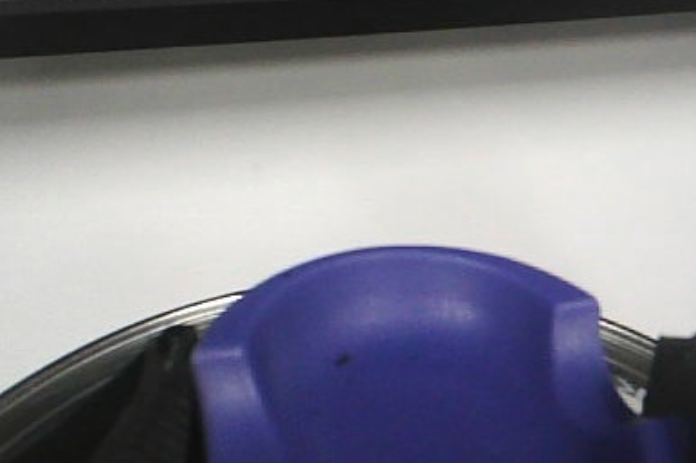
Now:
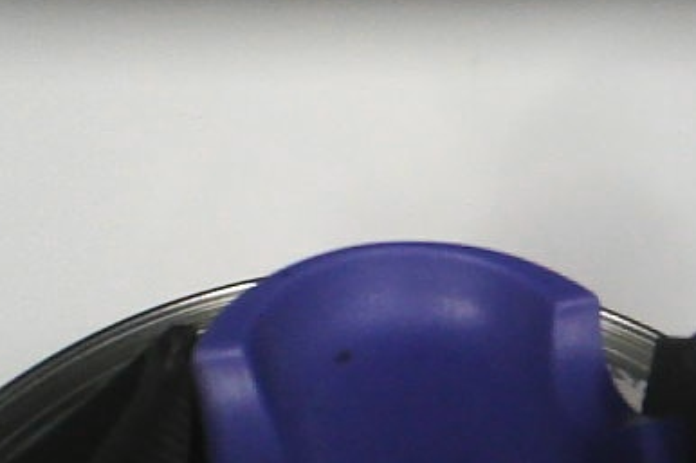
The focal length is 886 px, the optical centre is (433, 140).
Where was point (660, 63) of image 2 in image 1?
[435, 152]
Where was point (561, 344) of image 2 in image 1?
moved
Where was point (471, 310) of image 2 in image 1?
moved
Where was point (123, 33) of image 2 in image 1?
out of view
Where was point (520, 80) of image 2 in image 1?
[301, 181]
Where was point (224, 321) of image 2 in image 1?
on the gripper
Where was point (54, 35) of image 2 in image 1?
out of view
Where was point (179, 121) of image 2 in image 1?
out of view
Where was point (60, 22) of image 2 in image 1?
out of view
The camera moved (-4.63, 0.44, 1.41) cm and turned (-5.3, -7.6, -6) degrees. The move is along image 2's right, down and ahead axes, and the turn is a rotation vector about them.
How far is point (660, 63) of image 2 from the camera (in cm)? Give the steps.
Same point in image 1: (435, 152)
Lens distortion: small
Without the rotation = (435, 152) rotated by (5.3, 7.6, 6) degrees = (556, 76)
Disparity in x = 556 - 660 = -104 px
Pixels from centre = 556 - 433 = 123 px
Depth = (focal length * move right - pixels from centre * move ahead) / disparity = (886 * (-4.63) - 123 * 1.41) / (-104) = (-4102.18 - 173.43) / (-104) = -4275.61 / (-104) = 41.1 cm
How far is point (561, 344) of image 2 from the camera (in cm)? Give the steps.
Same point in image 1: it moved, so can't triangulate
Depth: about 11.3 cm
